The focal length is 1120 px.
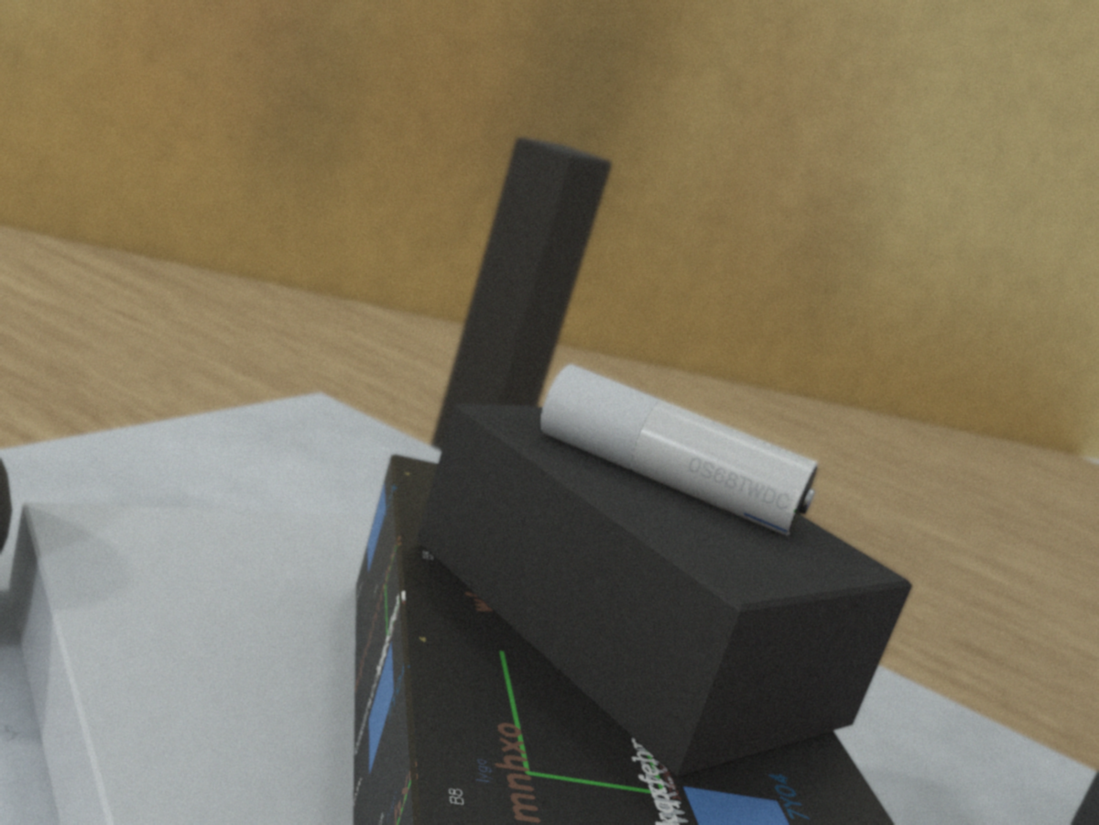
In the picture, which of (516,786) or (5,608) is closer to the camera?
(516,786)

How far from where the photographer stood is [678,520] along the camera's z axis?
0.193m

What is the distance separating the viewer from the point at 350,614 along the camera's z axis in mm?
269

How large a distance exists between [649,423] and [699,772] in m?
0.061

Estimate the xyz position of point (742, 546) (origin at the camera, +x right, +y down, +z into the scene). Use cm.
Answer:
(3.3, 2.3, 19.0)

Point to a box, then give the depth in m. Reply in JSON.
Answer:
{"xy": [658, 592], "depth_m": 0.178}

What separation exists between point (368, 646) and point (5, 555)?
0.123 metres

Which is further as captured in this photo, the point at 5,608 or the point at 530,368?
the point at 530,368

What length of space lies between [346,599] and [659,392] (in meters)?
3.043

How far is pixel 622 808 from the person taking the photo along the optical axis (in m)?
0.164

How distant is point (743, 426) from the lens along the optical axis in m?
3.205

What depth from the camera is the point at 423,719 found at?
6.72 inches

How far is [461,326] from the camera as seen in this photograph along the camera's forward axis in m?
3.343

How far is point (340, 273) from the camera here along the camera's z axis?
3.212 meters

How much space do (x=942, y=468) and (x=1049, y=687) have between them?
56.53 inches

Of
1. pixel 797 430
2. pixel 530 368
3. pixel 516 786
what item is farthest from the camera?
pixel 797 430

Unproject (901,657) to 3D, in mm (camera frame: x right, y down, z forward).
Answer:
(627, 436, 1997)

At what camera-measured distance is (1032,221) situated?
12.520ft
